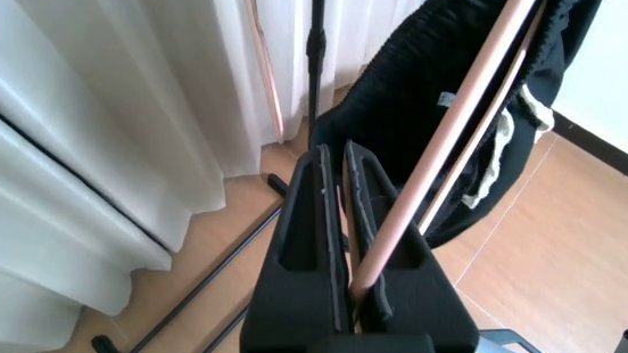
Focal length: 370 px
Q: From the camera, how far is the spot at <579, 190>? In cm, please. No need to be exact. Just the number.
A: 140
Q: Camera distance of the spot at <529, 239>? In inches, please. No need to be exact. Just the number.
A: 51
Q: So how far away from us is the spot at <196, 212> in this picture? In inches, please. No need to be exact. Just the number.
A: 49
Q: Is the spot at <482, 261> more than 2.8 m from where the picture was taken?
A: no
